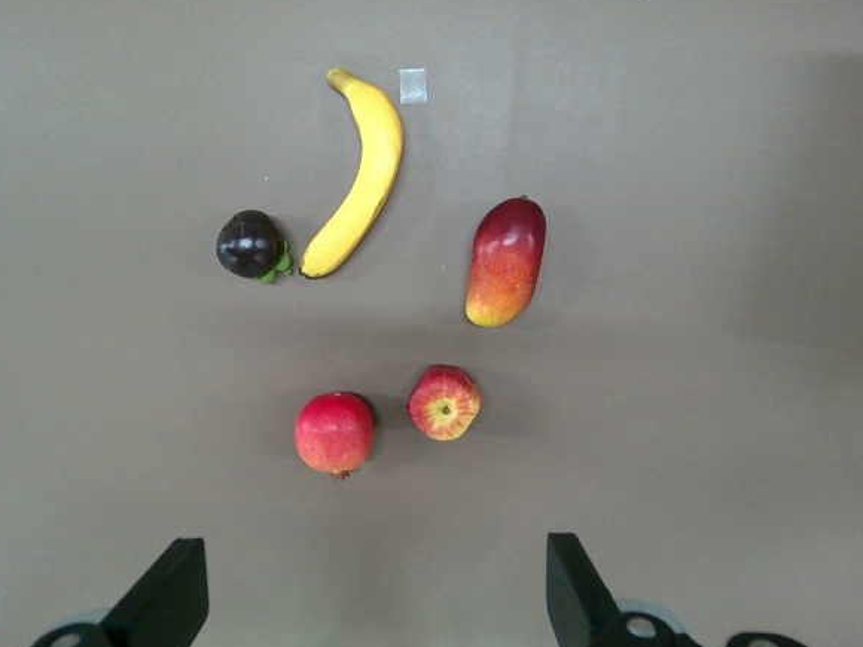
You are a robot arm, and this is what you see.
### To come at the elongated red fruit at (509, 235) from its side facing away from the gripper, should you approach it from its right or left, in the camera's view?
Right

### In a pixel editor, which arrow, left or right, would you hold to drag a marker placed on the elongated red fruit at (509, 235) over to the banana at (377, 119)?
Left

